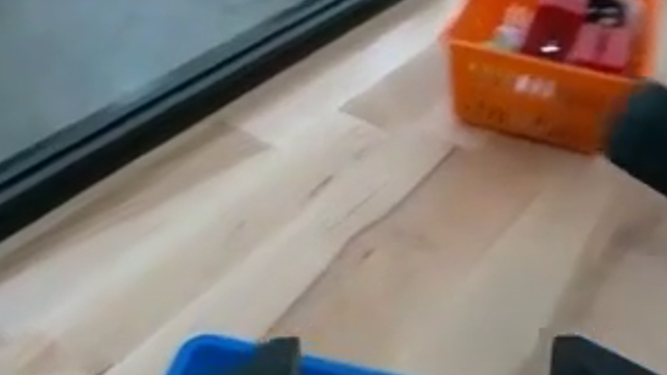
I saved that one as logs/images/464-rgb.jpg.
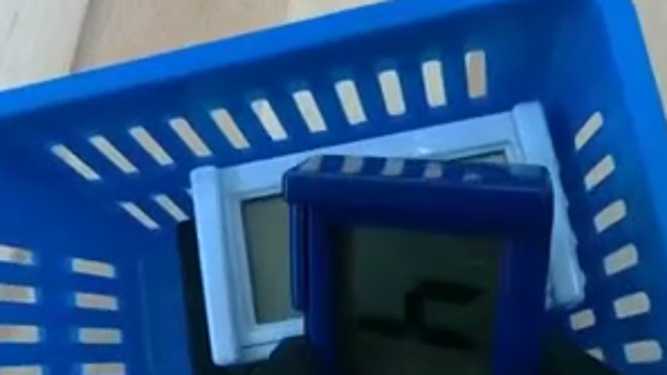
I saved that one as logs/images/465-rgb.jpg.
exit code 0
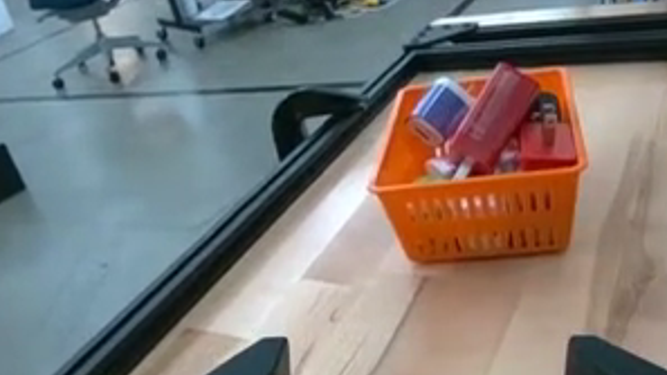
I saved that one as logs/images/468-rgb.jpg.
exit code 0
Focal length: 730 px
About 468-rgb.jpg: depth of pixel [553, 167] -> 37.7 cm
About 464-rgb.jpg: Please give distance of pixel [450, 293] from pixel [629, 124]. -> 12.7 cm
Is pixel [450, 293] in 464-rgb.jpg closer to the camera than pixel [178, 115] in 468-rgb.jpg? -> Yes
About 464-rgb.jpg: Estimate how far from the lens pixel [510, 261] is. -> 34.8 cm
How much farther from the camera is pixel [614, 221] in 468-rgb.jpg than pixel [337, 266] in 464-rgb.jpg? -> 6.7 cm
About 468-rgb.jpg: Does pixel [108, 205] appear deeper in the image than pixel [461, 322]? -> Yes
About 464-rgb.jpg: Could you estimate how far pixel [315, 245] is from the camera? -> 35.3 cm
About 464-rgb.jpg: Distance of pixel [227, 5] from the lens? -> 238.9 cm
